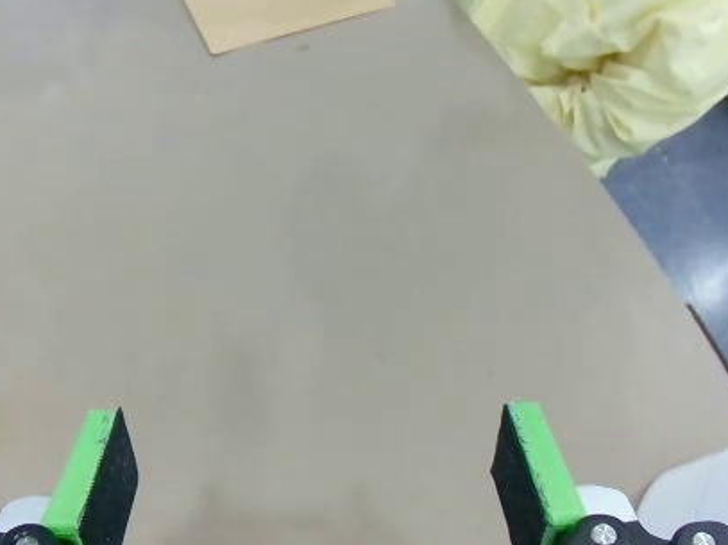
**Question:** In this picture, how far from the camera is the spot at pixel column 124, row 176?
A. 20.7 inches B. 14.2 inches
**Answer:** A. 20.7 inches

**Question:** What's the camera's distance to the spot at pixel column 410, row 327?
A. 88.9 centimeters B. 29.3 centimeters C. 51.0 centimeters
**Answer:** C. 51.0 centimeters

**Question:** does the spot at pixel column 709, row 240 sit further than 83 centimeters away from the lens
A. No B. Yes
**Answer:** B. Yes

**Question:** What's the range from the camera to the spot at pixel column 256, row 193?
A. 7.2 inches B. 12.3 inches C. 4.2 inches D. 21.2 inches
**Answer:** D. 21.2 inches

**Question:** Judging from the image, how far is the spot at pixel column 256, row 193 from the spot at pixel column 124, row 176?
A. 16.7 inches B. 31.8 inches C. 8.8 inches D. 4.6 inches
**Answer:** D. 4.6 inches

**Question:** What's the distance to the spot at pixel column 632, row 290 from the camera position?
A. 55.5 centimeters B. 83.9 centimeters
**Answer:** A. 55.5 centimeters

